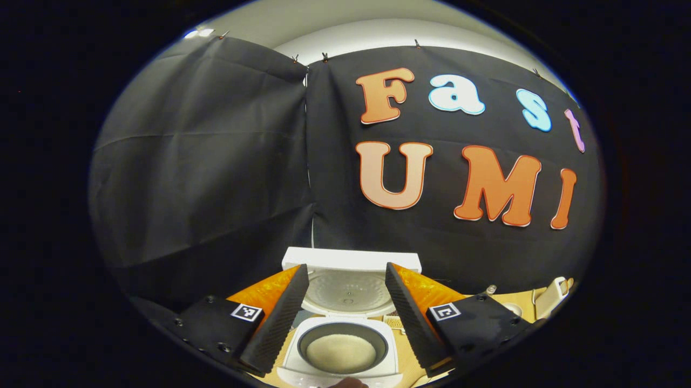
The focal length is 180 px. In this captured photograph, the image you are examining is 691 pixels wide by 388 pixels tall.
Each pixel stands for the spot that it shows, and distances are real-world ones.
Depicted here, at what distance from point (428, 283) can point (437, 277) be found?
28.56 inches

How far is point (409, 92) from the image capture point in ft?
1.915

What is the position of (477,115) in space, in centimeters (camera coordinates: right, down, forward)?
(50.9, -35.1, 44.4)

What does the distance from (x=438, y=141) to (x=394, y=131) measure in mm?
187

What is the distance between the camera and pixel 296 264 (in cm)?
24.9

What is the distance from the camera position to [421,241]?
25.76 inches

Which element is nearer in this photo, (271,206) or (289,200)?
(271,206)

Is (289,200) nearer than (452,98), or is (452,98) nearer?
(452,98)

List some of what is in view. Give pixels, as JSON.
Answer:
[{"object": "rice cooker", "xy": [343, 350]}]

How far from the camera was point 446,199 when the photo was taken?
57.3 centimetres

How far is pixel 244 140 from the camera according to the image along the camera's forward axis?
1.799ft

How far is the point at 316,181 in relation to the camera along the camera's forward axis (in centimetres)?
92.4

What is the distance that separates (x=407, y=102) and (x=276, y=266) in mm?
1055

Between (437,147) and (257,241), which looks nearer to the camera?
(437,147)

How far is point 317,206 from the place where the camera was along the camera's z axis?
0.958m

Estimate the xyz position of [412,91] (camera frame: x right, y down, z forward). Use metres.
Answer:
(0.290, -0.511, 0.576)

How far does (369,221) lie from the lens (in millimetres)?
801

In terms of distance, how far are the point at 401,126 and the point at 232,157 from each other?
66.7cm
